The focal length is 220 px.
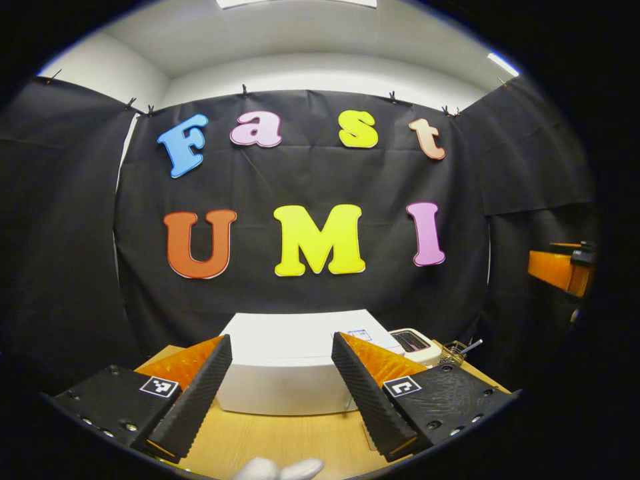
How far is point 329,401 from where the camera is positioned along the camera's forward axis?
31.9cm

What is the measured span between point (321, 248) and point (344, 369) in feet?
2.197

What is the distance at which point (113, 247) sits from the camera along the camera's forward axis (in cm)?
54.9

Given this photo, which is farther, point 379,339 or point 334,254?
point 334,254

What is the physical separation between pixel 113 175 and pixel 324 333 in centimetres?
102.4

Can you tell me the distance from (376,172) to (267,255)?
0.587m

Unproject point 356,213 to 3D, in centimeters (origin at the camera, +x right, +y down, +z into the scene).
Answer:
(14.3, -11.8, 81.3)

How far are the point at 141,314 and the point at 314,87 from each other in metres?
1.447

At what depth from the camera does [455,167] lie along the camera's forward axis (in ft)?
2.854

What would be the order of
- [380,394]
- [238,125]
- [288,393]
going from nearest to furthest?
1. [380,394]
2. [288,393]
3. [238,125]

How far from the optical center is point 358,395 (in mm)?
82

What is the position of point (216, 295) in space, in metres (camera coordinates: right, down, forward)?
(-0.369, 0.228, 0.680)

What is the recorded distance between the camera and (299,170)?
0.783m

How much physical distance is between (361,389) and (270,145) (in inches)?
35.10

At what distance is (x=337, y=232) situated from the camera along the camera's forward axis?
0.795 m

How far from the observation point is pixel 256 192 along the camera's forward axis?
2.495 ft

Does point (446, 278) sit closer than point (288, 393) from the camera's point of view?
No

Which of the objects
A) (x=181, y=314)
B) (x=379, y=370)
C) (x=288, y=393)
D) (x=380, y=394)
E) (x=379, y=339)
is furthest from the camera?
(x=181, y=314)

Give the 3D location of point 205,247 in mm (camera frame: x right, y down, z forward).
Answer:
(-416, 28, 693)

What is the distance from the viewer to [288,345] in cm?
36.8

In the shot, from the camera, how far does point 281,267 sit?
74.4 centimetres

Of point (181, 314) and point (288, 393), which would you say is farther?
point (181, 314)

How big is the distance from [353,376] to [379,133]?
1.035 meters
